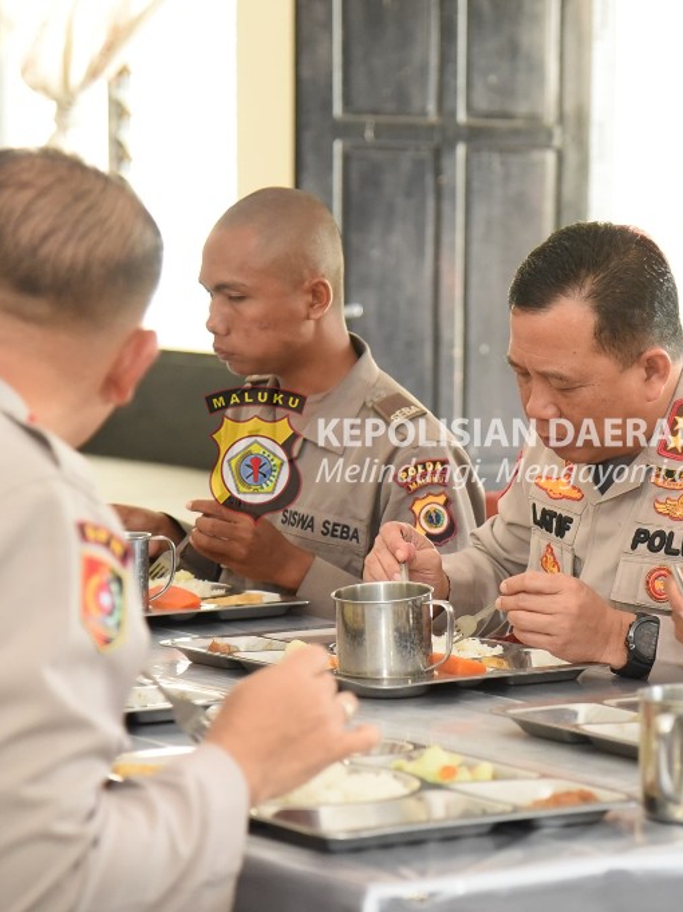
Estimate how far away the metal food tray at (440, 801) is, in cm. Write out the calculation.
Edges: (257, 828), (609, 787)
Physical size ≈ 36.0 cm
Size in the image = √((609 − 257)² + (828 − 787)²) = 354 px
Focal length ≈ 1770 px
Depth = focal length × physical size ÷ size in the image = 1770 × 36.0 ÷ 354 = 180.0 cm
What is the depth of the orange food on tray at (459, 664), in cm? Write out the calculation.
Edges: (439, 662), (486, 671)
Physical size ≈ 7.0 cm
Size in the image = √((486 − 439)² + (671 − 662)²) = 48 px
Depth = focal length × physical size ÷ size in the image = 1770 × 7.0 ÷ 48 = 258.1 cm
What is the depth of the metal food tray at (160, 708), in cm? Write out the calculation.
Edges: (128, 699), (223, 699)
Physical size ≈ 12.7 cm
Size in the image = 223 − 128 = 95 px
Depth = focal length × physical size ÷ size in the image = 1770 × 12.7 ÷ 95 = 236.6 cm
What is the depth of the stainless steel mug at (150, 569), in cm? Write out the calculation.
Edges: (131, 531), (146, 610)
Physical size ≈ 13.8 cm
Size in the image = √((146 − 131)² + (610 − 531)²) = 80 px
Depth = focal length × physical size ÷ size in the image = 1770 × 13.8 ÷ 80 = 305.3 cm
